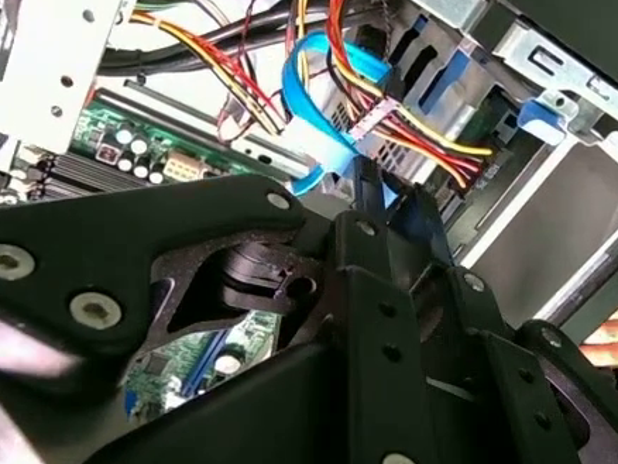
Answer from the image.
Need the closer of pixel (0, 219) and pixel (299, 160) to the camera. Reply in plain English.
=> Pixel (0, 219), it seems.
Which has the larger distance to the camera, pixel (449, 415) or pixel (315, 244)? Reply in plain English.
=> Pixel (315, 244) is the more distant one.
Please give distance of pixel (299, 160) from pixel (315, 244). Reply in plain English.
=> My estimate is 25.2 cm.
